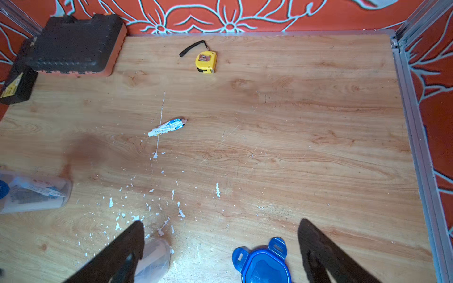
<question>gripper pushed 100 mm where it points... still short of the toothpaste tube? Reply YES or NO.</question>
<answer>YES.</answer>
<question>Identify whether the toothpaste tube is left or right of the gripper in the image.</question>
<answer>Left.</answer>
